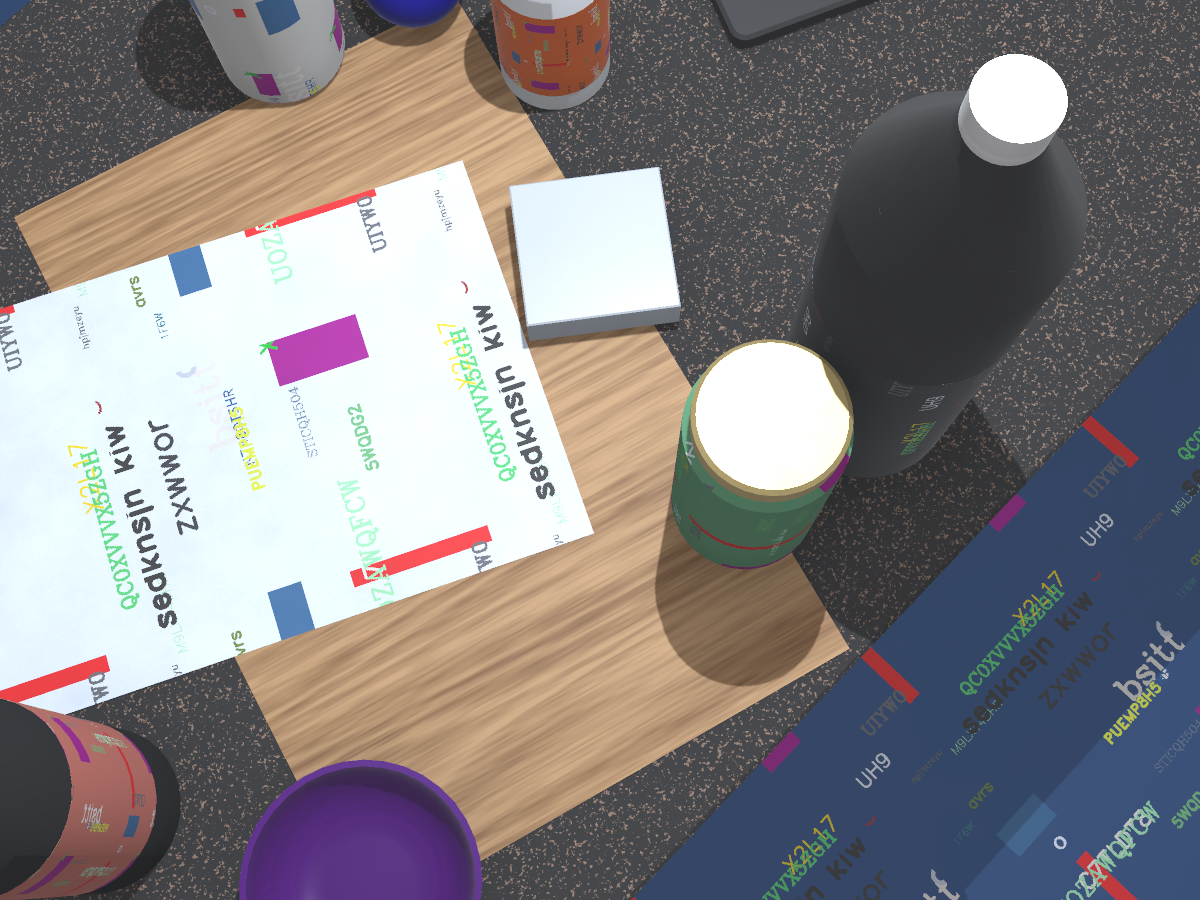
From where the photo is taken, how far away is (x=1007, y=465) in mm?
764

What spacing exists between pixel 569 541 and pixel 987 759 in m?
0.90

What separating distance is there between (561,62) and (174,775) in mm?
391

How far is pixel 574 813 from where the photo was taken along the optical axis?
2.374 feet

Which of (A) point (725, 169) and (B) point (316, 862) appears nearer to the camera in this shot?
(B) point (316, 862)

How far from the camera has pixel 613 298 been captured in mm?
762

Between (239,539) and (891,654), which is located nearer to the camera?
(239,539)

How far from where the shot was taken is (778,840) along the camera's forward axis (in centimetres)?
149.9

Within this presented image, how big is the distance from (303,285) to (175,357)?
0.07m

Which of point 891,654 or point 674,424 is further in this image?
point 891,654

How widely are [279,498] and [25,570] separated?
5.01 inches

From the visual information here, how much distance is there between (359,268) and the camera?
793 millimetres

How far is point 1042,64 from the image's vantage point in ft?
1.56

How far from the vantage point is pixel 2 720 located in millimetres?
548

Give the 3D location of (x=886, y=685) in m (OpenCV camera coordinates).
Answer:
(0.284, 0.233, 1.535)

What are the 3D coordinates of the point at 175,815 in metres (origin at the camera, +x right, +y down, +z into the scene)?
(-0.197, 0.169, 0.718)

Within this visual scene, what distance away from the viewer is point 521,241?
0.77 m
